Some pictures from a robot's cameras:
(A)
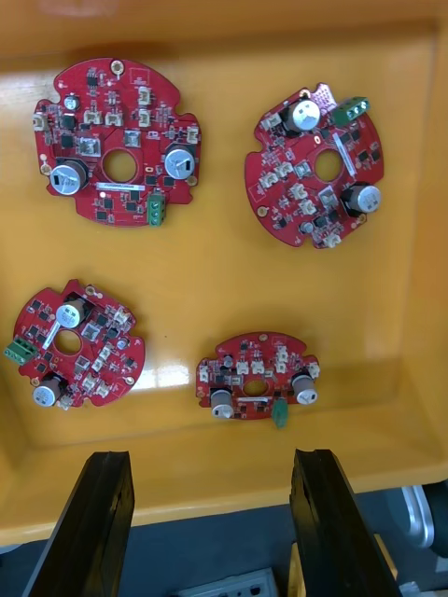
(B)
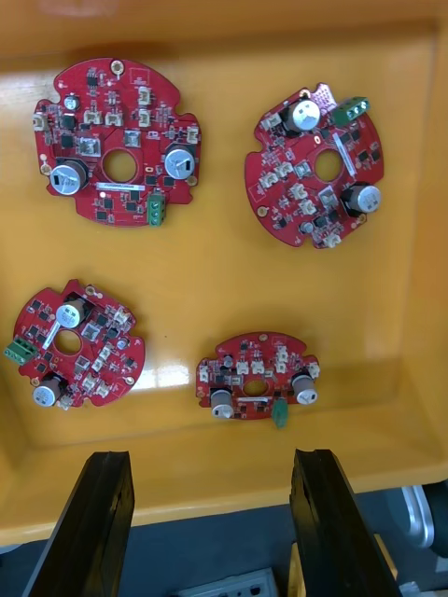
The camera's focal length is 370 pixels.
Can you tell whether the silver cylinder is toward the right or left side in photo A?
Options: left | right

left

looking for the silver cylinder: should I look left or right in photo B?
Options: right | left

left

